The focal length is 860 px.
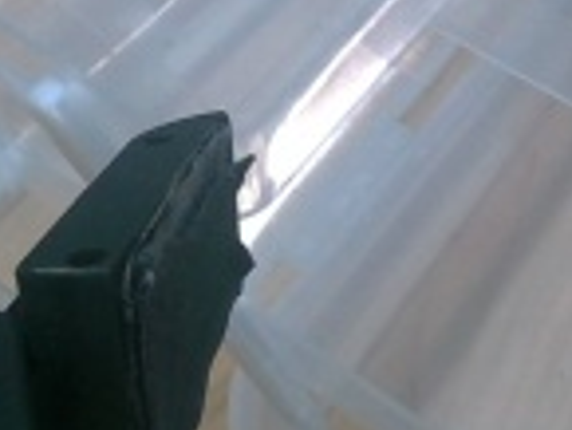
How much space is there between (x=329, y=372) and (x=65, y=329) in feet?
0.35

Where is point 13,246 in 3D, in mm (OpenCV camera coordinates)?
(-99, 11, 340)

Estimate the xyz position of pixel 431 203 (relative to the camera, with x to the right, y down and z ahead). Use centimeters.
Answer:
(5.9, -0.5, 33.6)

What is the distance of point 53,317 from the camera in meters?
0.08

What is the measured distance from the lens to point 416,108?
0.35 metres

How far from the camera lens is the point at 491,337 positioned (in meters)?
0.31

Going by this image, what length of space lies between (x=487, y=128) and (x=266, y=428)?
199 mm

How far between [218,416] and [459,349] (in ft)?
0.29

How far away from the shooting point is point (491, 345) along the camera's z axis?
12.14 inches

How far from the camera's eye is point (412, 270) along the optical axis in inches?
12.74

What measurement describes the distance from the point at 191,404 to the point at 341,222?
24.5cm

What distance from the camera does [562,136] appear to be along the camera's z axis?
34.7 centimetres

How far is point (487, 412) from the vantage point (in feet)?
0.97

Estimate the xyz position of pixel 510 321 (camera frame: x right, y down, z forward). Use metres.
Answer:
(0.084, 0.040, 0.312)

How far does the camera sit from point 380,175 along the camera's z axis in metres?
0.34

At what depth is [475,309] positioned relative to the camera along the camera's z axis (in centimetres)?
31.5
